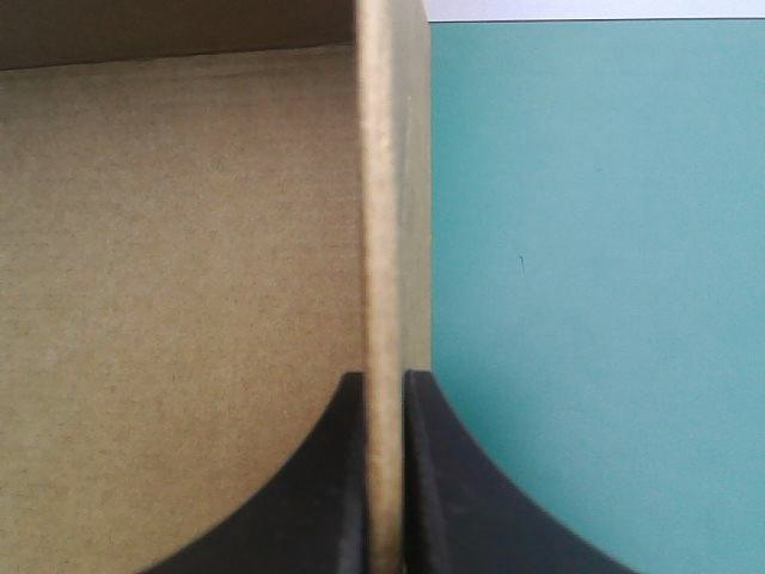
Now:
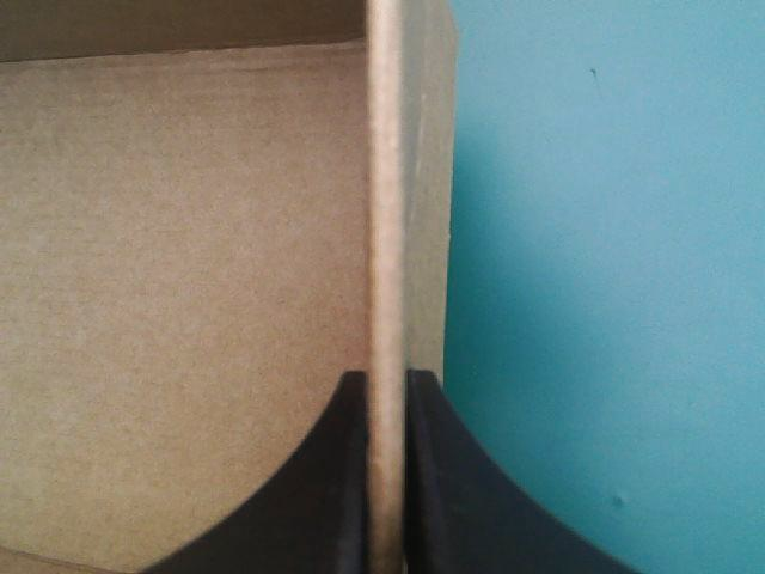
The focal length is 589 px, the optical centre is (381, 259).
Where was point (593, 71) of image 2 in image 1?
[521, 256]
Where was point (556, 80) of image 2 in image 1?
[500, 259]
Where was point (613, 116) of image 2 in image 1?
[530, 282]
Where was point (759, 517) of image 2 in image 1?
[603, 537]
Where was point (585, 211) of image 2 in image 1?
[510, 332]
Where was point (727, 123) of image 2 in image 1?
[592, 294]
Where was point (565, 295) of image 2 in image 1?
[494, 381]
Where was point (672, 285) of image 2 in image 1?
[556, 381]
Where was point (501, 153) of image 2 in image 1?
[465, 294]
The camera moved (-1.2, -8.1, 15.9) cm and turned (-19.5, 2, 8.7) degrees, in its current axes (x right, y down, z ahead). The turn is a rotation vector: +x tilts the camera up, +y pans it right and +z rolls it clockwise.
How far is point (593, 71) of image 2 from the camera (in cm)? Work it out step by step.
Same point in image 1: (521, 256)
Lens distortion: small
With the camera's turn undone = (521, 256) rotated by (19.5, -2, -8.7) degrees = (490, 27)
Disparity in x = 490 - 593 = -103 px
Pixels from centre = 490 - 381 = 109 px
Depth = (focal length × move right - pixels from centre × move ahead) / disparity = (589 × (-1.2) - 109 × 15.9) / (-103) = (-706.8 - 1733.1) / (-103) = -2439.9 / (-103) = 23.7 cm
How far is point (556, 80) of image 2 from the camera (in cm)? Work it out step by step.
Same point in image 1: (500, 259)
Lens distortion: small
With the camera's turn undone = (500, 259) rotated by (19.5, -2, -8.7) degrees = (468, 34)
Disparity in x = 468 - 556 = -88 px
Pixels from centre = 468 - 381 = 87 px
Depth = (focal length × move right - pixels from centre × move ahead) / disparity = (589 × (-1.2) - 87 × 15.9) / (-88) = (-706.8 - 1383.3) / (-88) = -2090.1 / (-88) = 23.8 cm
